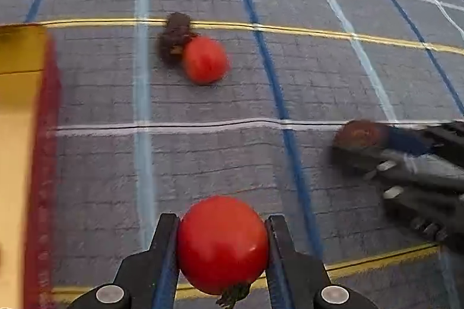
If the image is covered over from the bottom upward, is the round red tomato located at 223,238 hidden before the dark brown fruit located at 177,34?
yes
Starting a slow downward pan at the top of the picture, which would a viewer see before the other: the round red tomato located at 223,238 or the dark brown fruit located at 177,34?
the dark brown fruit
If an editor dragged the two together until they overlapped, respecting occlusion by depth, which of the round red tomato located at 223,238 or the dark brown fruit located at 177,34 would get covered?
the dark brown fruit
